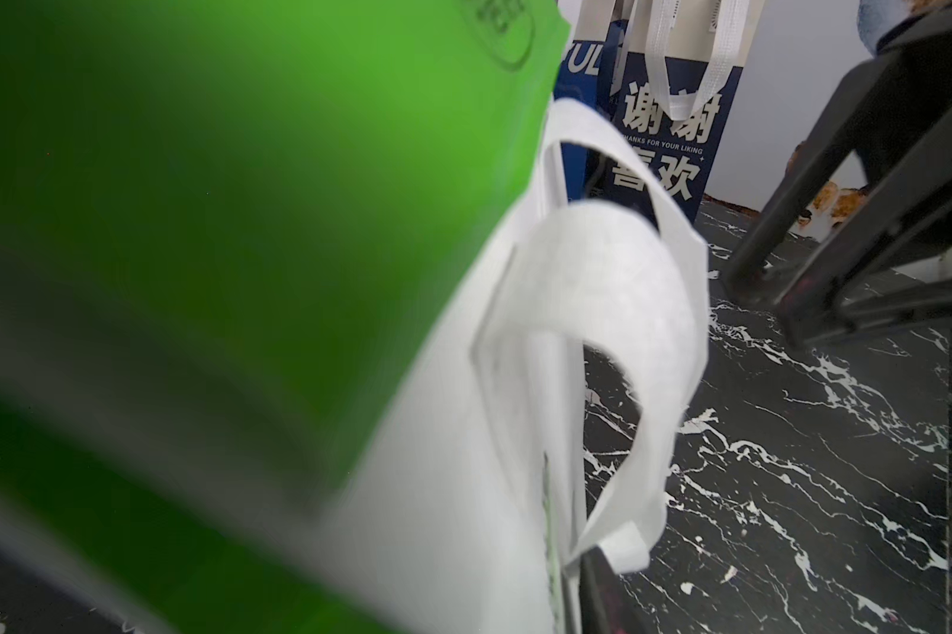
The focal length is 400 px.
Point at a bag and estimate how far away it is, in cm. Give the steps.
Position in the image: (687, 35)
Edges: (621, 77), (729, 109)
Apparent size = sqrt((729 - 621)^2 + (109 - 77)^2) = 113 px
Real size: about 11.9 cm
Distance = focal length * real size / apparent size = 400 * 11.9 / 113 = 42.1 cm
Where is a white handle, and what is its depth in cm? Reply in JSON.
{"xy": [683, 104], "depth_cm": 42.1}
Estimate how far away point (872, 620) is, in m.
0.242
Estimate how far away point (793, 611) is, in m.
0.241
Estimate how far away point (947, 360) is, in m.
0.406
